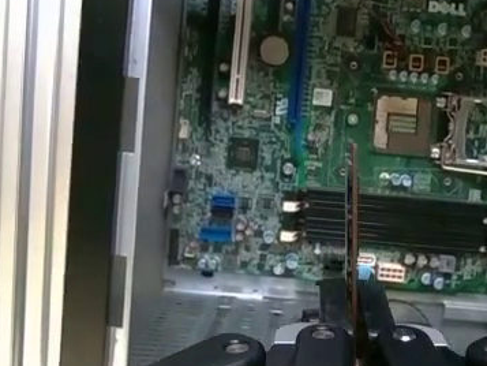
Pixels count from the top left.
Query: Hey, how wide's the square processor socket at column 404, row 119?
[A] 8 centimetres
[B] 4 centimetres
Result: [B]
Query: Report the point-to-point distance between the square processor socket at column 404, row 119 and the small square chip at column 240, row 149.
[A] 25 centimetres
[B] 17 centimetres
[C] 8 centimetres
[D] 12 centimetres
Result: [D]
Query: At what distance from the camera does the square processor socket at column 404, row 119 appear?
[A] 23 centimetres
[B] 8 centimetres
[C] 14 centimetres
[D] 38 centimetres
Result: [D]
